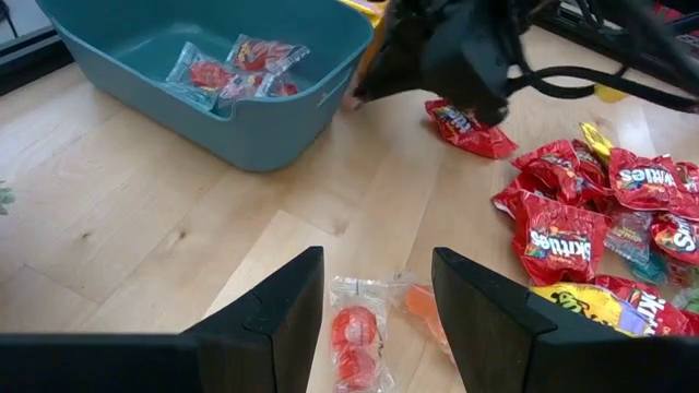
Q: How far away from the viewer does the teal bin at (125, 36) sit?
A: 29 cm
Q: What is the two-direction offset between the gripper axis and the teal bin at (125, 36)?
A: left by 20 cm and up by 8 cm
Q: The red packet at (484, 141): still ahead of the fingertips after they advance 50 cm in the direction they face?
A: no
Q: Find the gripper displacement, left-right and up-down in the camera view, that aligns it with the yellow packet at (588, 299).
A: right by 14 cm and down by 8 cm
